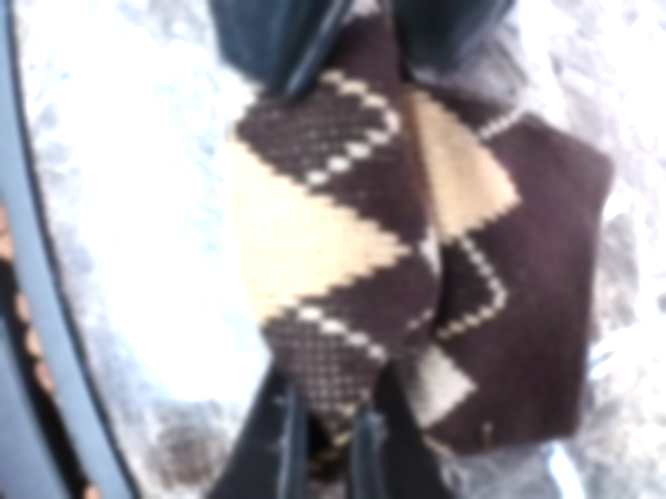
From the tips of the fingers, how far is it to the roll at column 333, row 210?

about 32 millimetres

